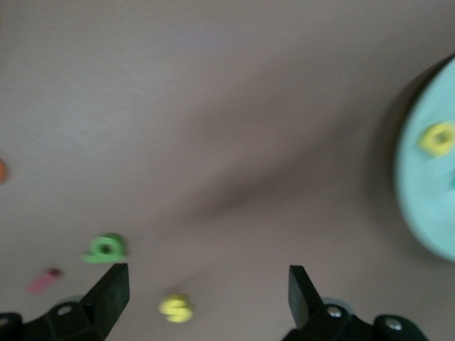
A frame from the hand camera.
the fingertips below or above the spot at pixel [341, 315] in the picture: above
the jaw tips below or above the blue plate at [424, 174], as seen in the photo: below
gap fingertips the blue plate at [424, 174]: 198 mm
